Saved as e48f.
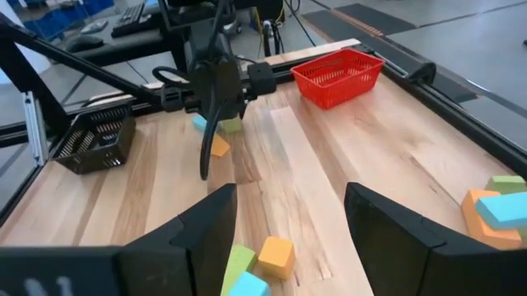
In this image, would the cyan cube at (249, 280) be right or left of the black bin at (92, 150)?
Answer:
Right.
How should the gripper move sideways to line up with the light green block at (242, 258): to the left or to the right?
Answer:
Left.
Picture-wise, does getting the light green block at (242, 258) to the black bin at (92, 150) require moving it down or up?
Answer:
Up.
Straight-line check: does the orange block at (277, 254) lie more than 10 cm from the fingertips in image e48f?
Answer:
Yep.
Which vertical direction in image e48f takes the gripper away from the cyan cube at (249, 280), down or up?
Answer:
Up.
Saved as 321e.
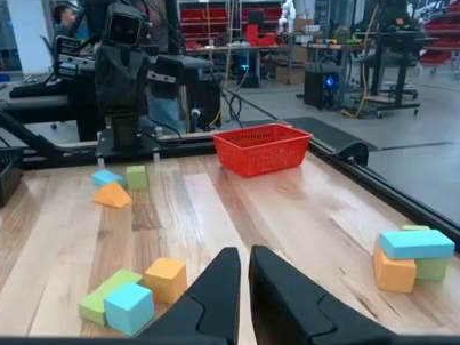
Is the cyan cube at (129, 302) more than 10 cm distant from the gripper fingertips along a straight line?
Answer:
Yep.
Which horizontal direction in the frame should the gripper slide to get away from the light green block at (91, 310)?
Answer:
Right.
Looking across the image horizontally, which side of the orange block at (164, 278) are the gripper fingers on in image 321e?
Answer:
Right.
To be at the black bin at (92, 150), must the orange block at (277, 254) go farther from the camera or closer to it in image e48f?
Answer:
Farther.
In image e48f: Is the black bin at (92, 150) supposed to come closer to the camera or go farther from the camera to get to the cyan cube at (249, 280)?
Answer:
Closer.
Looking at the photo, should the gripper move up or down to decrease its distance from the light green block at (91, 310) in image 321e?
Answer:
Down.
